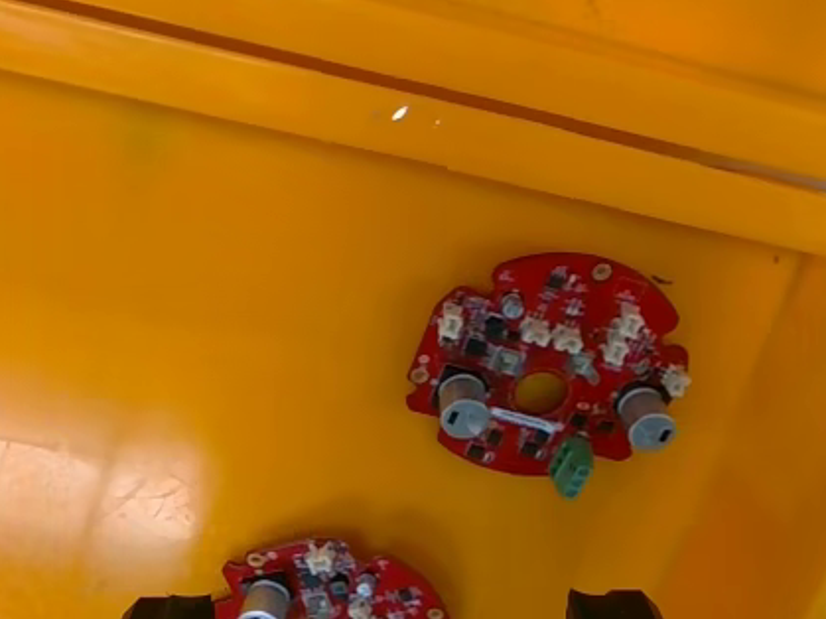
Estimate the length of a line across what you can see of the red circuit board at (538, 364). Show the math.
Actual size ~ 9.4 cm
Edges: (413, 364), (687, 364)
Size in pixels = 687 - 413 = 274 px
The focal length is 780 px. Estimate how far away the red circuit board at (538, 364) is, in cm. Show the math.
Depth = focal length * actual size / size in pixels = 780 * 9.4 / 274 = 26.8 cm
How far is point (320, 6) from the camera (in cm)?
16.8
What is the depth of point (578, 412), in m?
0.27
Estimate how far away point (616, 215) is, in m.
0.26
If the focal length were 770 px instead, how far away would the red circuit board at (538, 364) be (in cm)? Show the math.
Depth = focal length * actual size / size in pixels = 770 * 9.4 / 274 = 26.4 cm
